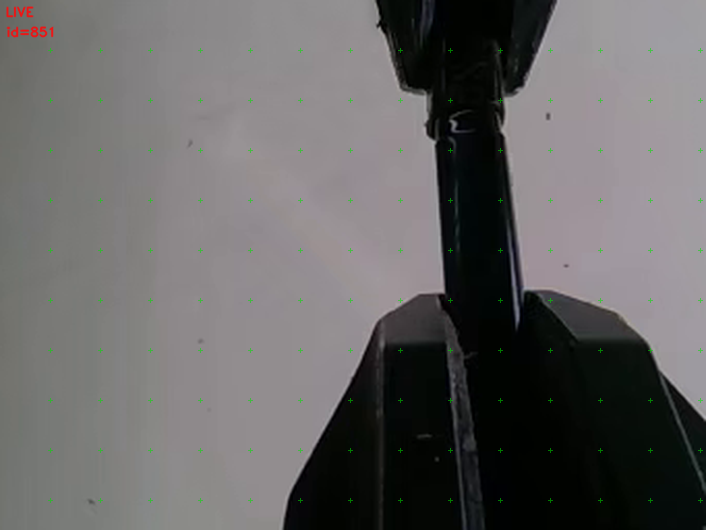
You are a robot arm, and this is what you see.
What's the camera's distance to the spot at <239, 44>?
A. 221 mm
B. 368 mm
A. 221 mm
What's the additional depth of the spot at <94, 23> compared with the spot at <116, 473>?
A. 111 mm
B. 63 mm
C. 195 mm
B. 63 mm
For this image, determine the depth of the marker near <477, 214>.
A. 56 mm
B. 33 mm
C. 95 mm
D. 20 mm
C. 95 mm
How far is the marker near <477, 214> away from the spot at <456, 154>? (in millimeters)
8 mm.
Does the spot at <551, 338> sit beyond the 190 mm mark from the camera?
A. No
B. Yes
A. No
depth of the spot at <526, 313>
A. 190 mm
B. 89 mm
B. 89 mm
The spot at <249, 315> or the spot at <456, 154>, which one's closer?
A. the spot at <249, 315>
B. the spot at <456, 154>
B. the spot at <456, 154>
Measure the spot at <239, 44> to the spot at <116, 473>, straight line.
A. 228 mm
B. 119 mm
B. 119 mm
